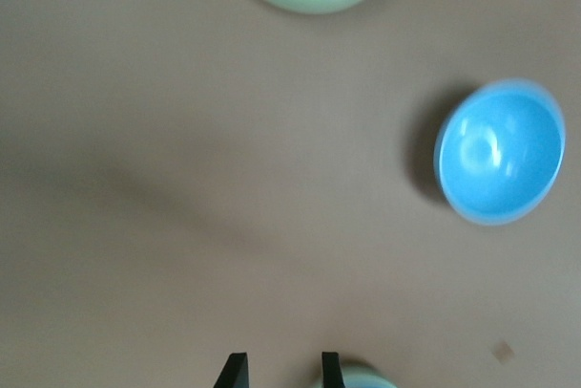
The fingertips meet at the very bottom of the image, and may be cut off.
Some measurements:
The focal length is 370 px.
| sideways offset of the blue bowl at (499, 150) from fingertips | 221mm right |
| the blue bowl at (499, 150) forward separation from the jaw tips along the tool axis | 255mm |
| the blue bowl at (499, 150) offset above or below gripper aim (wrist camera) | 132mm up |
